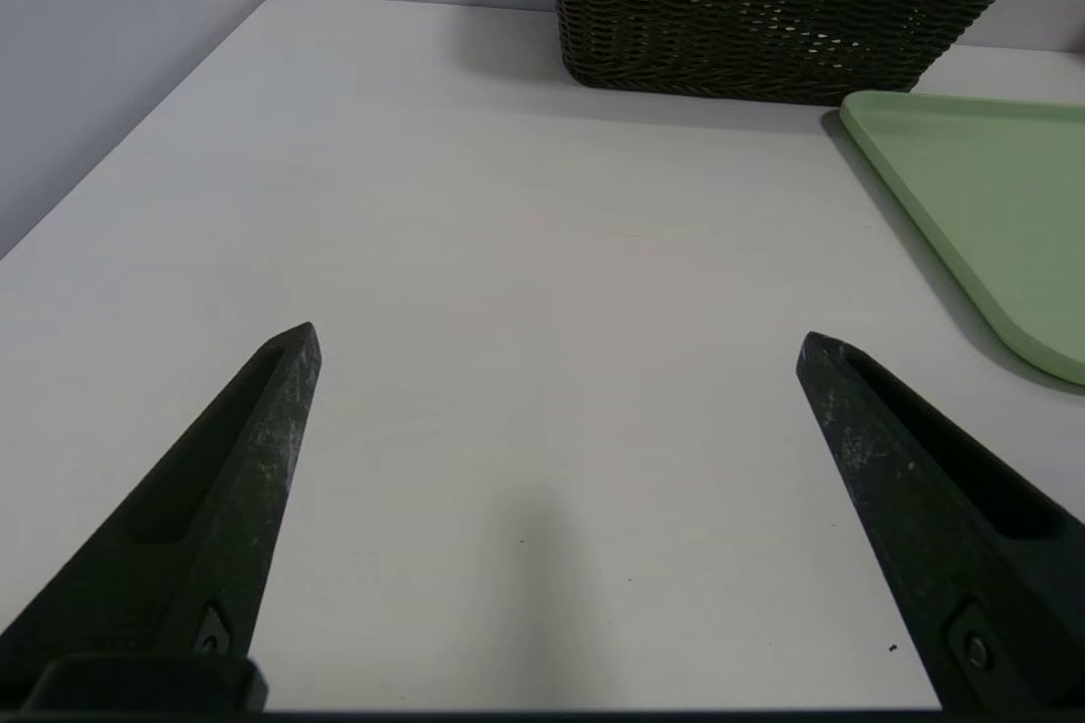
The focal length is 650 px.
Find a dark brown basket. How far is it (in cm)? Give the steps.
Location: (792, 51)
Endpoints: (563, 52), (941, 52)
Apparent size = 941 − 563 = 378 px
True size ≈ 23.9 cm
Depth = focal length × true size / apparent size = 650 × 23.9 / 378 = 41.1 cm
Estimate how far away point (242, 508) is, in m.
0.084
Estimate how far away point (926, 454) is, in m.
0.090
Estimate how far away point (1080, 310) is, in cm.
28.9
